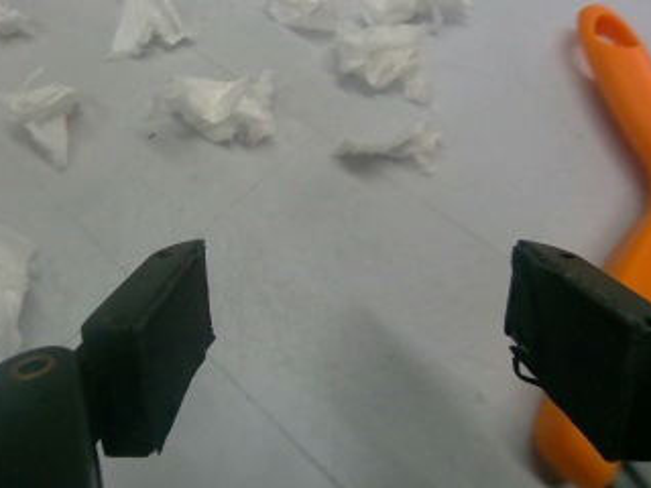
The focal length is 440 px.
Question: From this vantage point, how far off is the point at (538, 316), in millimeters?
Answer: Close to 87 mm.

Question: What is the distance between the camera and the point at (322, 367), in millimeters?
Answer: About 134 mm.

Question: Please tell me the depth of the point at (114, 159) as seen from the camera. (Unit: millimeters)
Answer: It's 172 mm away.

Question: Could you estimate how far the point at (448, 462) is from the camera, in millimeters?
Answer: Around 122 mm.

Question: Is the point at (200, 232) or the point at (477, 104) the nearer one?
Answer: Going with the point at (200, 232).

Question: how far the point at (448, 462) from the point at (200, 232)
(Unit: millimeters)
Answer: Somewhere around 108 mm.

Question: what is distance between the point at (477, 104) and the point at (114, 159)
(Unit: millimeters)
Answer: Around 152 mm.

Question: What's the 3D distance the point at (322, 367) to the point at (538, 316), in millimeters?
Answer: Close to 68 mm.

